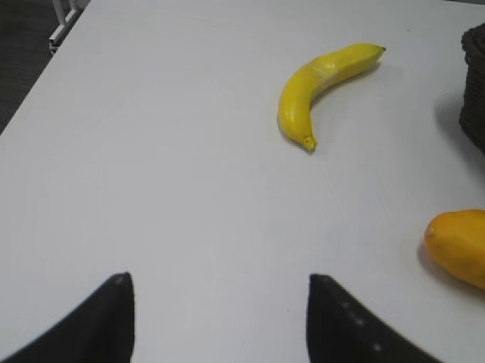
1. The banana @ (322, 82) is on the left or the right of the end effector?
Right
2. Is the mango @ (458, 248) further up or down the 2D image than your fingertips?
Up
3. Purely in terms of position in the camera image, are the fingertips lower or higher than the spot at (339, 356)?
Higher
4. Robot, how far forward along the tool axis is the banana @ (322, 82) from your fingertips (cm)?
About 38.0 cm
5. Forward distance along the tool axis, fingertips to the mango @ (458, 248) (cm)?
About 18.7 cm
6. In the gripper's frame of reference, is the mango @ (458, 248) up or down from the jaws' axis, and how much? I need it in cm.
Down: 8.0 cm
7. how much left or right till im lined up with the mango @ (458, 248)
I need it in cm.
Right: 18.3 cm
